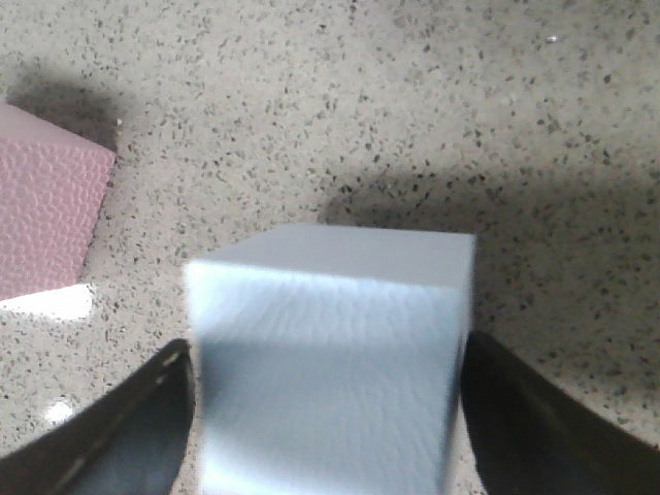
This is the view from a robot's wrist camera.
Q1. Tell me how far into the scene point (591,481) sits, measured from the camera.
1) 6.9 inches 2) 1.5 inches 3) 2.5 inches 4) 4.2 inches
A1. 3

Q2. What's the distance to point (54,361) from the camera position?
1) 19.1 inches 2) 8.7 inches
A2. 2

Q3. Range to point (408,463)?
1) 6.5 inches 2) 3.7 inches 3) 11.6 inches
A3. 2

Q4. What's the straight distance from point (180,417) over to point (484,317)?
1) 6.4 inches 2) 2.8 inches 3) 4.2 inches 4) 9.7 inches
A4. 3

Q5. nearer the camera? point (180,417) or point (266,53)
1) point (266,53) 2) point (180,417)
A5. 2

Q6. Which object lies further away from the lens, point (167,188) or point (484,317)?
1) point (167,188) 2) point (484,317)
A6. 1

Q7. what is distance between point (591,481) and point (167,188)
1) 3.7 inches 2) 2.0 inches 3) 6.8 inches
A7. 3

